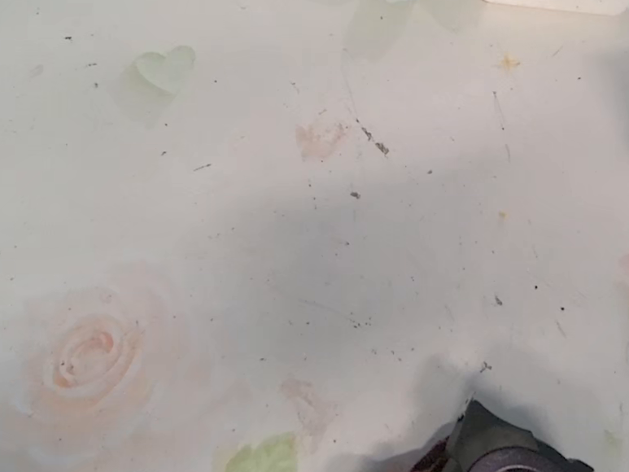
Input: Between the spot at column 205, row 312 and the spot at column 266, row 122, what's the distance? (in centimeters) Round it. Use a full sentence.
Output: The spot at column 205, row 312 and the spot at column 266, row 122 sit about 11 centimeters from each other.
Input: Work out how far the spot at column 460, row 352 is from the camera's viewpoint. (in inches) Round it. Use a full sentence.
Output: The spot at column 460, row 352 lies at roughly 10 inches from the camera.
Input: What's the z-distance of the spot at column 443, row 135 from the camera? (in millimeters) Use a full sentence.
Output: From where the picture was taken, the spot at column 443, row 135 is about 313 millimeters away.
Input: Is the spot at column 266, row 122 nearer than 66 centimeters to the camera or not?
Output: yes
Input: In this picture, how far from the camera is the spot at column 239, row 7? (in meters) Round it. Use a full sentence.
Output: The range from the camera to the spot at column 239, row 7 is 0.35 meters.
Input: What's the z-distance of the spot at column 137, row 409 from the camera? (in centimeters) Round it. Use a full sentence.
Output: The camera is separated from the spot at column 137, row 409 by 26 centimeters.
